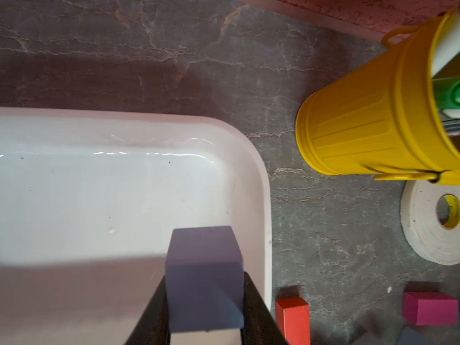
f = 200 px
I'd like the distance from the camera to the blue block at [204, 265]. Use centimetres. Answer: 7.4 centimetres
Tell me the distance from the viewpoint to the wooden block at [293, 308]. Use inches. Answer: 7.6 inches
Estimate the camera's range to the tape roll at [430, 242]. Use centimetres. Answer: 23.3 centimetres
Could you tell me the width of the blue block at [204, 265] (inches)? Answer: 1.2 inches
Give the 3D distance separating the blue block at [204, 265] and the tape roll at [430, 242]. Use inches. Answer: 12.5 inches
